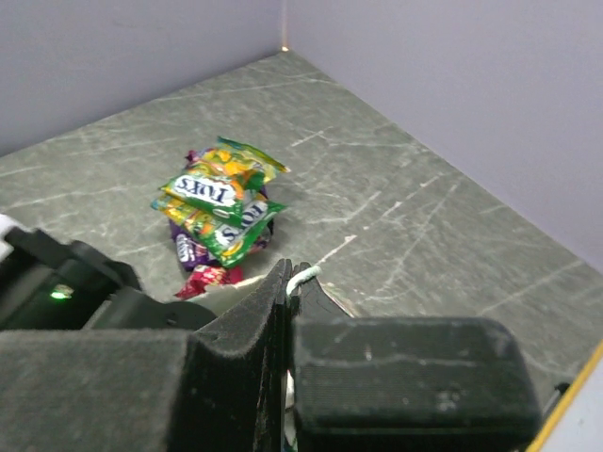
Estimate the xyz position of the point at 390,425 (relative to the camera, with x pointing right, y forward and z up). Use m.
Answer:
(0.008, 0.034, -0.019)

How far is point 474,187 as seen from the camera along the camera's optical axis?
693 mm

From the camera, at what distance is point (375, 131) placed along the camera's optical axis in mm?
763

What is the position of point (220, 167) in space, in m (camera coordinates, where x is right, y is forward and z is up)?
(-0.134, 0.559, 0.085)

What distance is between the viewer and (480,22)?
1.835 ft

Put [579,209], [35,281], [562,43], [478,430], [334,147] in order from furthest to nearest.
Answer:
[334,147] → [579,209] → [562,43] → [35,281] → [478,430]

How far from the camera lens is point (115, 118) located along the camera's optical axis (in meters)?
0.724

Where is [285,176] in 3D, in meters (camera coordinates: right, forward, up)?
(-0.042, 0.668, 0.084)

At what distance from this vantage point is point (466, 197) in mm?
677

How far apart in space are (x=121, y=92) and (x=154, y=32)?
13.7cm

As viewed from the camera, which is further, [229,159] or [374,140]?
[374,140]

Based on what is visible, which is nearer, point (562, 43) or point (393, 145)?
point (562, 43)

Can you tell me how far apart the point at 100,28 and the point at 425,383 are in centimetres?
80.0

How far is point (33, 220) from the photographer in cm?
57.2

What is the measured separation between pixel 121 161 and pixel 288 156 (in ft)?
0.987

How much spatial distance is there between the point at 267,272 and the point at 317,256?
82 mm

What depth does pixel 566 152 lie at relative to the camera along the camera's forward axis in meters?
0.558

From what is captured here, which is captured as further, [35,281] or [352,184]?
[352,184]

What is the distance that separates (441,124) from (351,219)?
270 mm

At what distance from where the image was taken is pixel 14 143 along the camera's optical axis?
67.0 cm

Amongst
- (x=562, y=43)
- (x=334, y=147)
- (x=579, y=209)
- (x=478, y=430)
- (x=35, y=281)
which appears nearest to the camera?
(x=478, y=430)

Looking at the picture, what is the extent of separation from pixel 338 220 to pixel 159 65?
0.502 m

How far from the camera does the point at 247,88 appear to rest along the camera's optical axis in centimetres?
81.3
